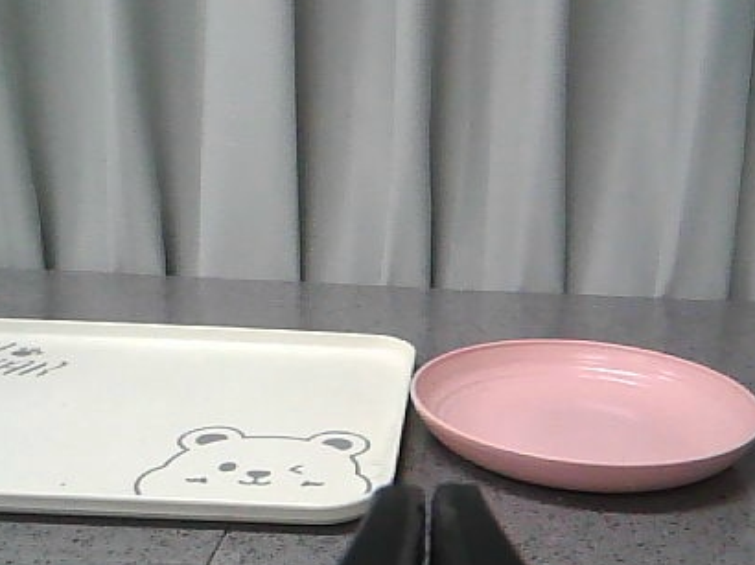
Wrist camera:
[request] how far the pink plate from gripper fingers
Use centimeters.
[reply] 44.2
